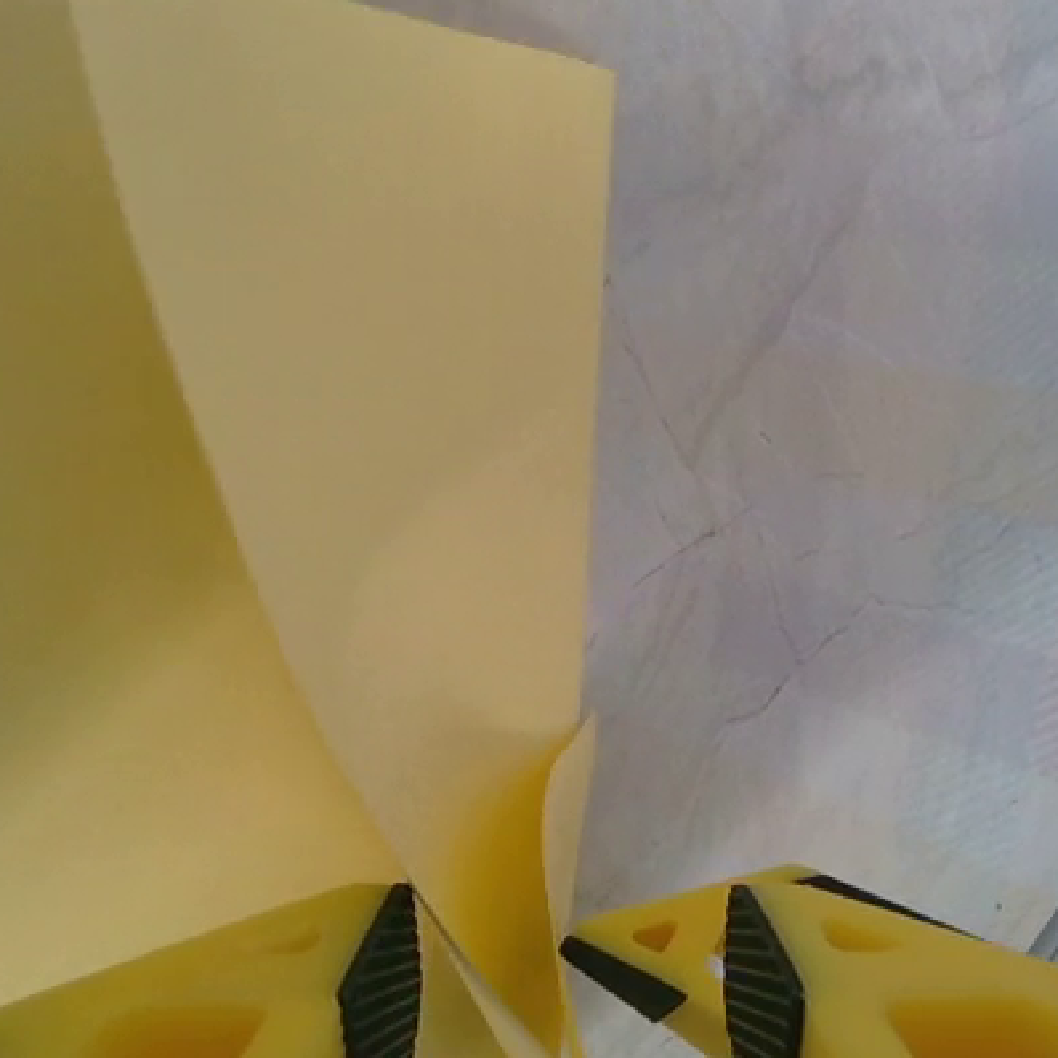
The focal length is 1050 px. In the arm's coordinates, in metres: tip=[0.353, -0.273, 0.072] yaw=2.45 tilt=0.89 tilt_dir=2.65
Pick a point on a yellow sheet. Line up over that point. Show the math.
Yellow sheet: at (360, 192)
Spot straight below the gripper: (232, 758)
Offset right in the picture ≈ 0.022 m
Offset up in the picture ≈ 0.064 m
Picture right, in the arm's axes = (cos(yaw), sin(yaw)) = (cos(2.45), sin(2.45)) = (-0.770, 0.638)
Picture up, in the arm's axes = (-sin(yaw), cos(yaw)) = (-0.638, -0.770)
Move = offset right × picture right + offset up × picture up = 0.022 × (-0.770, 0.638) + 0.064 × (-0.638, -0.770) = (-0.058, -0.035) m
Goal = tip + move = (0.353, -0.273) + (-0.058, -0.035) = (0.295, -0.308) m
Distance to move = √((-0.058)² + (-0.035)²) = 0.068 m
Lined up already (within 0.02 m)? 0.068 ≥ 0.02, so no
